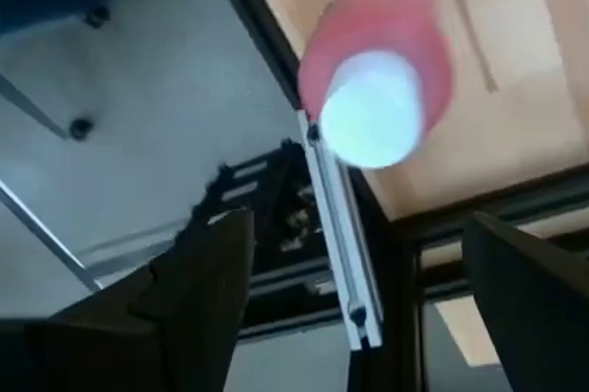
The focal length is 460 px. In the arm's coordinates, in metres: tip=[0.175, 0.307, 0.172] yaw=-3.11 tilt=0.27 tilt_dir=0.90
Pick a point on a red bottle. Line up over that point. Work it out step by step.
Red bottle: pixel (374, 73)
Spot straight below the gripper: (369, 170)
Gap right in the image ≈ -0.001 m
Gap up in the image ≈ 0.027 m
Image right, in the arm's axes = (cos(yaw), sin(yaw)) = (cos(-3.11), sin(-3.11)) = (-1.000, -0.032)
Image up, in the arm's axes = (-sin(yaw), cos(yaw)) = (0.032, -1.000)
Move = gap right * image right + gap up * image up = -0.001 * (-1.000, -0.032) + 0.027 * (0.032, -1.000) = (0.002, -0.027) m
Target = tip + move = (0.175, 0.307) + (0.002, -0.027) = (0.177, 0.280) m
Distance to move = sqrt(0.002^2 + (-0.027)^2) = 0.027 m
Lined up before the move (within 0.02 m)? 0.027 >= 0.02, so no
